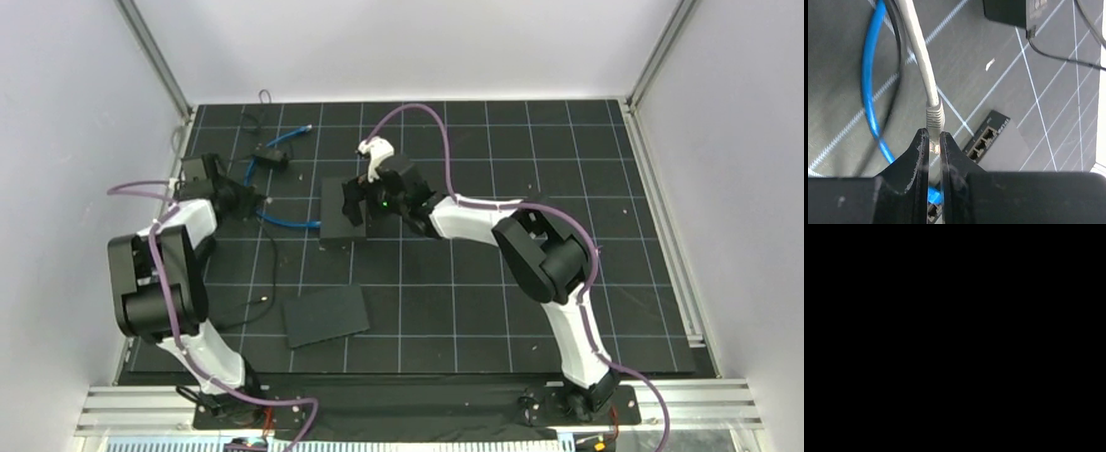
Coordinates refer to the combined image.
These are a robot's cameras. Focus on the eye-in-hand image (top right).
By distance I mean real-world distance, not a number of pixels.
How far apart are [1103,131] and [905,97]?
2.266 ft

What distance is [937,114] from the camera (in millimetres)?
136

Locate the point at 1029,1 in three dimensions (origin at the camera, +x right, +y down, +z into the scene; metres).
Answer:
(0.053, -0.081, 0.177)

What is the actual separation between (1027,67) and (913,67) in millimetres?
169

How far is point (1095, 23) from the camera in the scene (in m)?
0.390

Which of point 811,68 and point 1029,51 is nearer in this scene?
point 811,68

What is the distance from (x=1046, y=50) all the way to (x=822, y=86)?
10.57 inches

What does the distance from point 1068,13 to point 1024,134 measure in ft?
0.575

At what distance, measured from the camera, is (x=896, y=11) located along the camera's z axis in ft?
0.505

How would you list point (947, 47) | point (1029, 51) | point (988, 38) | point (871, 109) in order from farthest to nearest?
1. point (1029, 51)
2. point (988, 38)
3. point (947, 47)
4. point (871, 109)

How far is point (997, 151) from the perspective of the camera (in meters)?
0.276

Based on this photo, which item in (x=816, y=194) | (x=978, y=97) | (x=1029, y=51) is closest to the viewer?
(x=816, y=194)

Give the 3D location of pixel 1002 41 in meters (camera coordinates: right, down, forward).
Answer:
(0.046, -0.071, 0.246)

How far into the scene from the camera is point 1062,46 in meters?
0.343

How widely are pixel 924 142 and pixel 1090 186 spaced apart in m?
0.090

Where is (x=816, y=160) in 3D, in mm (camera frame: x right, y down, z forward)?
(-95, 33, 158)

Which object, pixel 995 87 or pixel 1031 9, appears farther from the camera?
pixel 995 87

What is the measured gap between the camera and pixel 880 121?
181 mm

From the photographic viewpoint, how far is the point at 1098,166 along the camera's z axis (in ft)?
3.057

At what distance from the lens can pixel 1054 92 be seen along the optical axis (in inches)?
15.27

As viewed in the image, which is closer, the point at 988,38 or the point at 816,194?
the point at 816,194

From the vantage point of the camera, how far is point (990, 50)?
23.9cm

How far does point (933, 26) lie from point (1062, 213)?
6.67 inches
